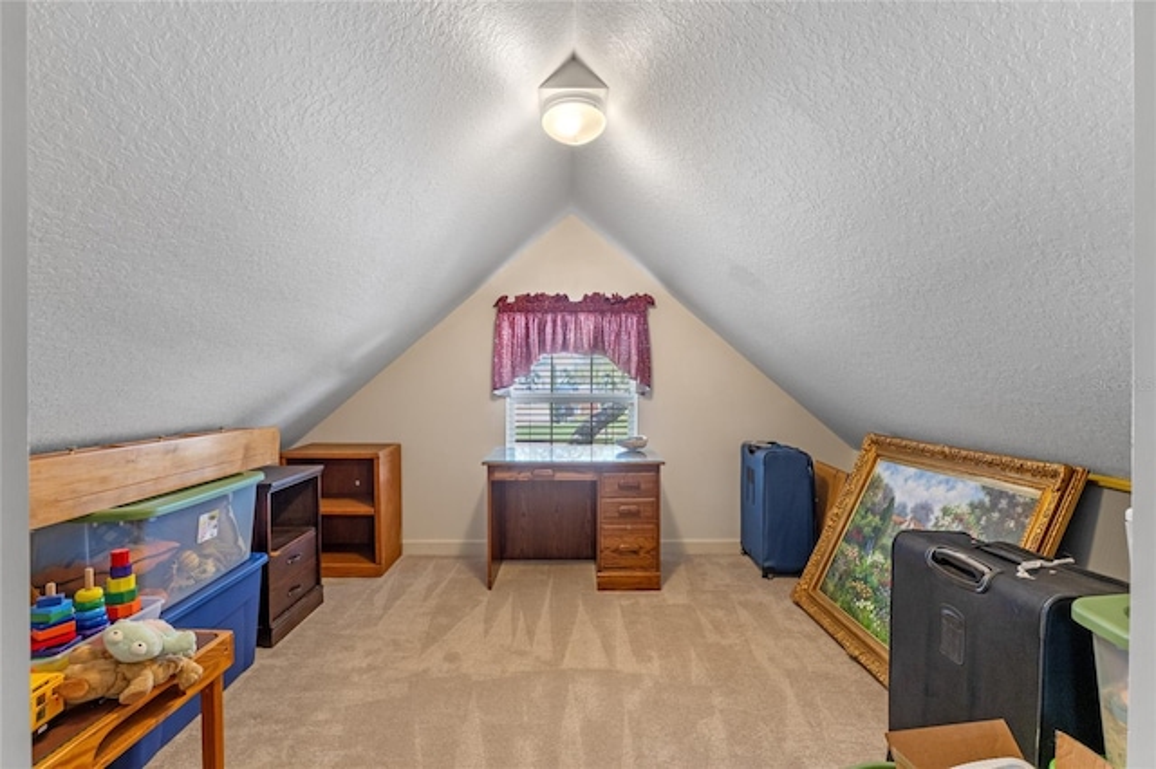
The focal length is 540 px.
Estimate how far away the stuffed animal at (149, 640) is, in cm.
134.7
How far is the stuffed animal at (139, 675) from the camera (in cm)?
130.3
